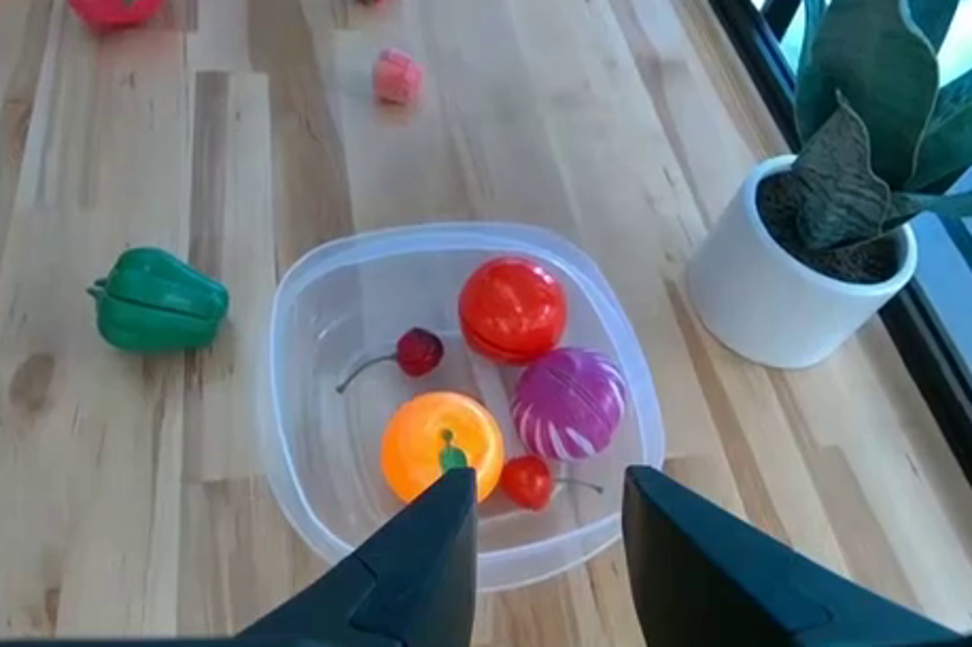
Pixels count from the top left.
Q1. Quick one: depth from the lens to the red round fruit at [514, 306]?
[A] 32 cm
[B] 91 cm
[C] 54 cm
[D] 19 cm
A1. A

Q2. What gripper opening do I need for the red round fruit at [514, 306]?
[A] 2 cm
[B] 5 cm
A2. B

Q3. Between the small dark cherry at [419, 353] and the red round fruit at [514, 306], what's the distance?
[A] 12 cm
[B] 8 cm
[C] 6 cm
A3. C

